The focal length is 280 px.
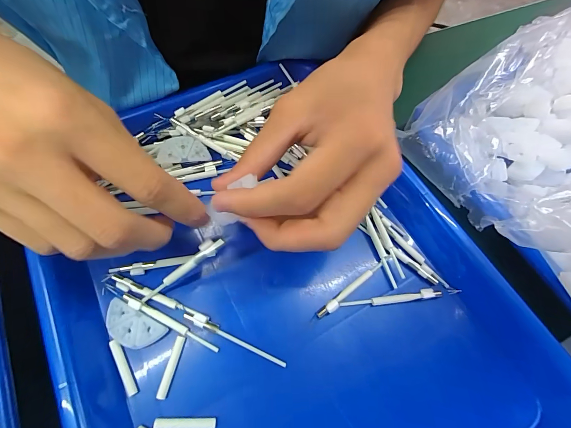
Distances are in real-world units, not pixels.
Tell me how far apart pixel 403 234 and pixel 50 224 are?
0.692 feet

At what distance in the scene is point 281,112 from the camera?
16.5cm

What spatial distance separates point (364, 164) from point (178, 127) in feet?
0.496

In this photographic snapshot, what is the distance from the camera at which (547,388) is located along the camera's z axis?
0.539 ft

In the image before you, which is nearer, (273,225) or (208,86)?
(273,225)

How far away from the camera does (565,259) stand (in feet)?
0.621

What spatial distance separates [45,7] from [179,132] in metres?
0.097

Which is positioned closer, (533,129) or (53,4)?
(53,4)

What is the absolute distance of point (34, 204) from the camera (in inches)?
4.93

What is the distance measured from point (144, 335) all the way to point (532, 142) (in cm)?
31.2

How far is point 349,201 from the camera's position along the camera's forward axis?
14.4cm

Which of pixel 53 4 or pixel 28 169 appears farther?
pixel 53 4

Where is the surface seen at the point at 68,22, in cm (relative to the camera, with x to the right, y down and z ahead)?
(-12.8, -11.4, 16.9)

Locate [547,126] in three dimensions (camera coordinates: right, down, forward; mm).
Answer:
(212, -71, 231)

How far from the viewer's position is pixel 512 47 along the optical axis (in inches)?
7.91

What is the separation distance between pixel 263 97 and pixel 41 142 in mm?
167

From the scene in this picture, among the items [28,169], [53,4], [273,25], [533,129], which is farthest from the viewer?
[533,129]

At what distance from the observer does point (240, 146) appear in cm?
23.1

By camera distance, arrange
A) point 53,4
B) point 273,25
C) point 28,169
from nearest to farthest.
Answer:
point 28,169, point 53,4, point 273,25

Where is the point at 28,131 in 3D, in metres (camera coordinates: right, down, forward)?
(-0.104, -0.033, 0.116)

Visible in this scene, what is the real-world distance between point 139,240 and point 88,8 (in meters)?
0.146

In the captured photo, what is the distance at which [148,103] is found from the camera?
8.64 inches

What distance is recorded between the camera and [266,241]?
15.2 centimetres
